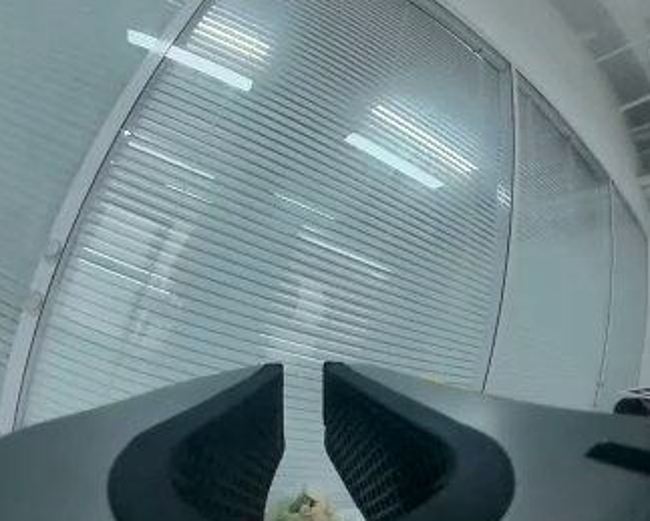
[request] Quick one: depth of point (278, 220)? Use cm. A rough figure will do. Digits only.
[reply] 59
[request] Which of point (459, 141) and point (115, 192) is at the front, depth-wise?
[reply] point (115, 192)
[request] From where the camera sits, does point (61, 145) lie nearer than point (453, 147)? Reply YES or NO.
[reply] YES
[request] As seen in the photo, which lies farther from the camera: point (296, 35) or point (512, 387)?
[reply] point (512, 387)
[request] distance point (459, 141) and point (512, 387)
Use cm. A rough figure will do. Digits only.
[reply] 80
